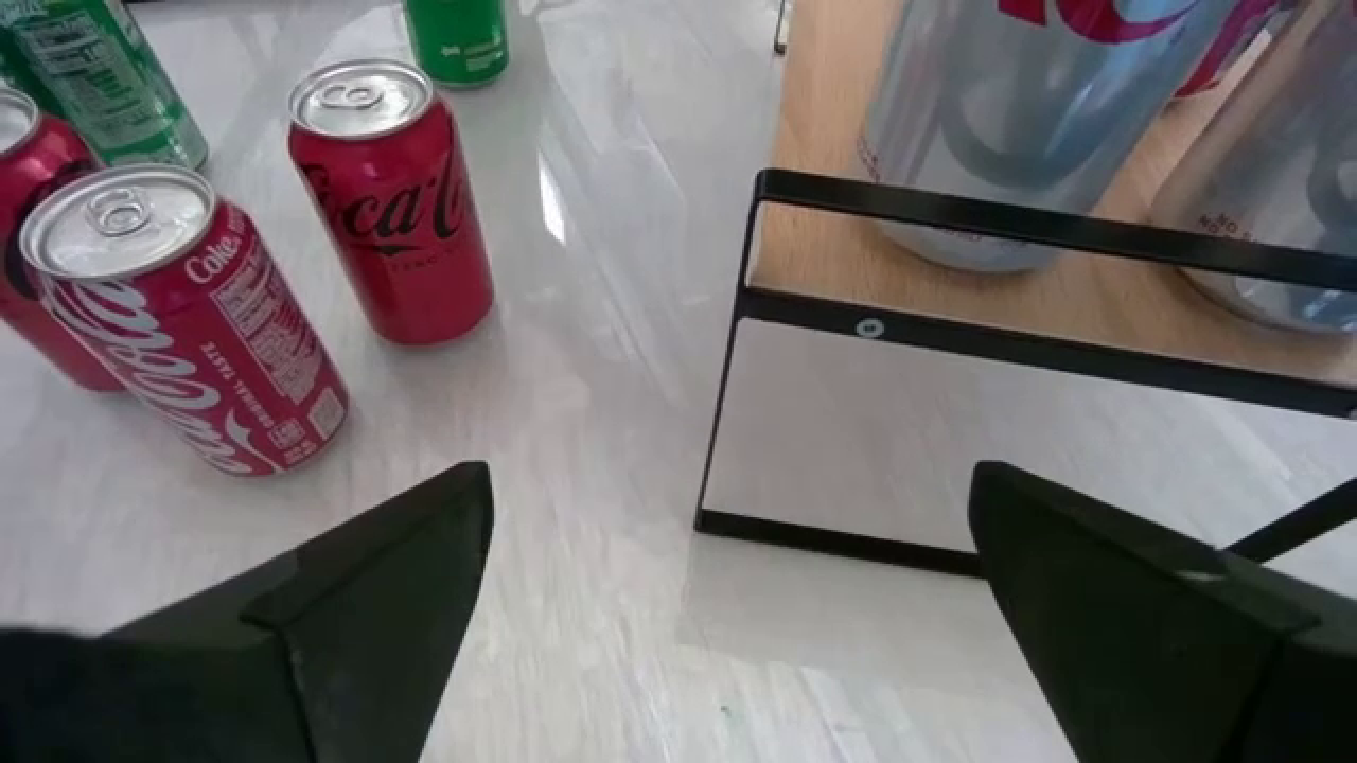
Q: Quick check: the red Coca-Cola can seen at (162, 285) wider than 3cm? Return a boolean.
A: true
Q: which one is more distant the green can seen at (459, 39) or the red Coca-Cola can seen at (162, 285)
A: the green can
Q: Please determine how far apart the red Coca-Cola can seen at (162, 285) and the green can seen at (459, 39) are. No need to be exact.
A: 31cm
